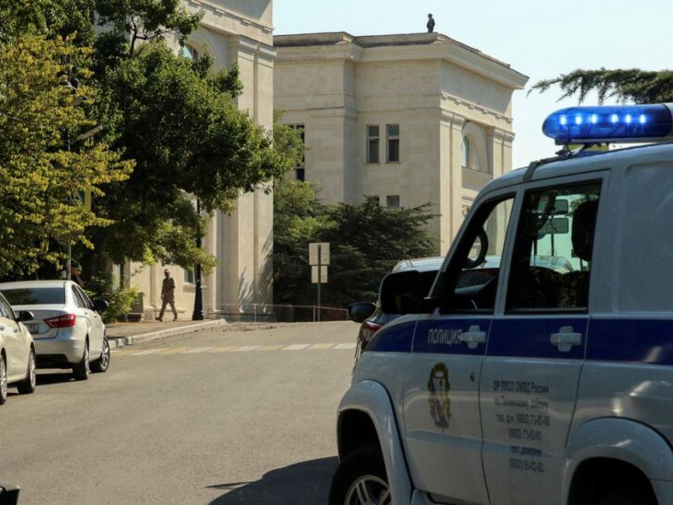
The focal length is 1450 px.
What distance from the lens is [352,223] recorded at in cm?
6738

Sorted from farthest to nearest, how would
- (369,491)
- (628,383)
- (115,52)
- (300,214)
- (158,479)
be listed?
(300,214), (115,52), (158,479), (369,491), (628,383)

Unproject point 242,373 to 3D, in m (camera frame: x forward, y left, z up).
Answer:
(23.56, 1.54, -1.96)

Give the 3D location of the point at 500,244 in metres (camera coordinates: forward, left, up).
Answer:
(6.20, -0.70, 0.04)

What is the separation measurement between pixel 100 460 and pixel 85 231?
24.2m

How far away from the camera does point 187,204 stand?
38.9m

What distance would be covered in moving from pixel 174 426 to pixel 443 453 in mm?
9181

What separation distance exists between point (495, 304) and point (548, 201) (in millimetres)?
504

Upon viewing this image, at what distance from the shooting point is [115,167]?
107 ft

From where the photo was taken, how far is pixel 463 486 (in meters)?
6.07

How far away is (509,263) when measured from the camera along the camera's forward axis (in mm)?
6017

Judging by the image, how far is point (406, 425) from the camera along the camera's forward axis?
21.6ft

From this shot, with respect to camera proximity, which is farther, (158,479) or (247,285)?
(247,285)

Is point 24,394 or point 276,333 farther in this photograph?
point 276,333

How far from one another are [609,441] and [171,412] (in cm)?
1221

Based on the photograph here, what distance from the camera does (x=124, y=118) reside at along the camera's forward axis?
117 feet

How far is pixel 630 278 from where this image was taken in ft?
16.7

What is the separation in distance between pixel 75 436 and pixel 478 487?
8.98m

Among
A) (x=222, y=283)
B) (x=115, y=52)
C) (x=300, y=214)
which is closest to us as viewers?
(x=115, y=52)

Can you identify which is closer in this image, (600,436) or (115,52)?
(600,436)

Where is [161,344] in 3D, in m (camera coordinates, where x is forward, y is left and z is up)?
(35.52, 4.31, -2.26)

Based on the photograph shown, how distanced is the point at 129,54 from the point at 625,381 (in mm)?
33918

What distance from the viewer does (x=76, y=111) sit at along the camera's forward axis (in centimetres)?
2874
